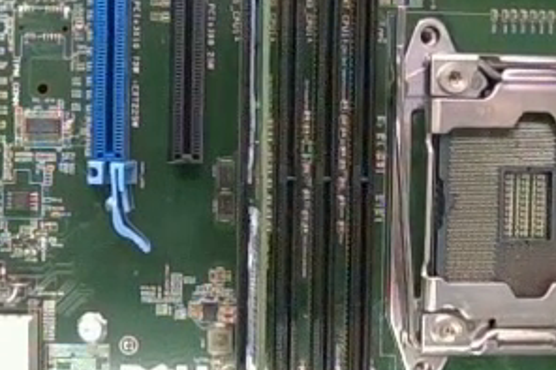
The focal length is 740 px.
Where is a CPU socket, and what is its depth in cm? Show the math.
Pixel: (528, 196)
Edges: (532, 57), (532, 354)
Size in the image = 354 - 57 = 297 px
True size ~ 8.3 cm
Distance = focal length * true size / size in the image = 740 * 8.3 / 297 = 20.7 cm
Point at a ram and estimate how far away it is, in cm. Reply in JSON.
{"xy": [256, 102], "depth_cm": 20.4}
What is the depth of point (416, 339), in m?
0.207
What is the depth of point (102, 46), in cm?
19.7
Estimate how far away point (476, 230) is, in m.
0.206
